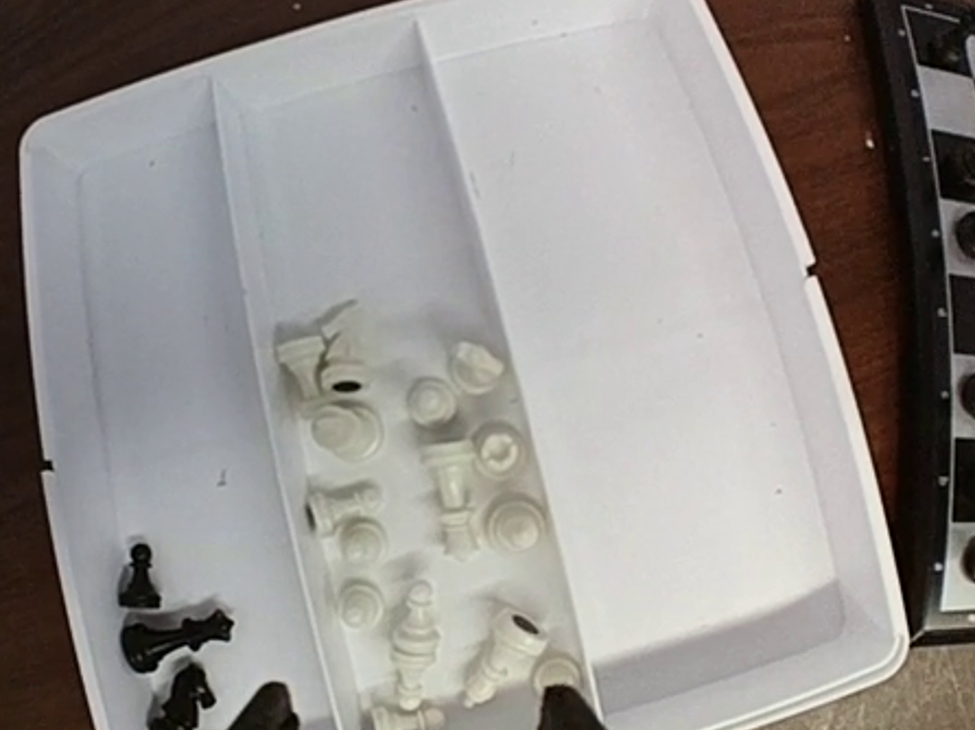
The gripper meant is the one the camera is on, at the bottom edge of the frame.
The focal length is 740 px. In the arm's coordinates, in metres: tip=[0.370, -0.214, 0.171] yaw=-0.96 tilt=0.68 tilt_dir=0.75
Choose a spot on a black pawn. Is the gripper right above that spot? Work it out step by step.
Black pawn: at (180, 715)
Spot straight below the gripper: (465, 603)
Gap right in the image ≈ -0.102 m
Gap up in the image ≈ -0.047 m
Image right, in the arm's axes = (cos(yaw), sin(yaw)) = (cos(-0.96), sin(-0.96)) = (0.574, -0.819)
Image up, in the arm's axes = (-sin(yaw), cos(yaw)) = (0.819, 0.574)
Move = gap right × image right + gap up × image up = -0.102 × (0.574, -0.819) + (-0.047) × (0.819, 0.574) = (-0.097, 0.057) m
Goal = tip + move = (0.370, -0.214) + (-0.097, 0.057) = (0.273, -0.157) m
Length of the move = √((-0.097)² + 0.057²) = 0.113 m
Lined up (within 0.02 m)? 0.113 ≥ 0.02, so no
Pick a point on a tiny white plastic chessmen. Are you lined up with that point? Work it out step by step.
Tiny white plastic chessmen: at (475, 370)
Spot straight below the gripper: (465, 603)
Gap right in the image ≈ 0.003 m
Gap up in the image ≈ 0.078 m
Image right, in the arm's axes = (cos(yaw), sin(yaw)) = (cos(-0.96), sin(-0.96)) = (0.574, -0.819)
Image up, in the arm's axes = (-sin(yaw), cos(yaw)) = (0.819, 0.574)
Move = gap right × image right + gap up × image up = 0.003 × (0.574, -0.819) + 0.078 × (0.819, 0.574) = (0.066, 0.042) m
Goal = tip + move = (0.370, -0.214) + (0.066, 0.042) = (0.436, -0.172) m
Length of the move = √(0.066² + 0.042²) = 0.078 m
Lined up (within 0.02 m)? 0.078 ≥ 0.02, so no
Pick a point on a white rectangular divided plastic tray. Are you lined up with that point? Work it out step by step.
White rectangular divided plastic tray: at (525, 165)
Spot straight below the gripper: (465, 603)
Gap right in the image ≈ 0.024 m
Gap up in the image ≈ 0.160 m
Image right, in the arm's axes = (cos(yaw), sin(yaw)) = (cos(-0.96), sin(-0.96)) = (0.574, -0.819)
Image up, in the arm's axes = (-sin(yaw), cos(yaw)) = (0.819, 0.574)
Move = gap right × image right + gap up × image up = 0.024 × (0.574, -0.819) + 0.160 × (0.819, 0.574) = (0.145, 0.072) m
Goal = tip + move = (0.370, -0.214) + (0.145, 0.072) = (0.515, -0.142) m
Length of the move = √(0.145² + 0.072²) = 0.162 m
Lined up (within 0.02 m)? 0.162 ≥ 0.02, so no
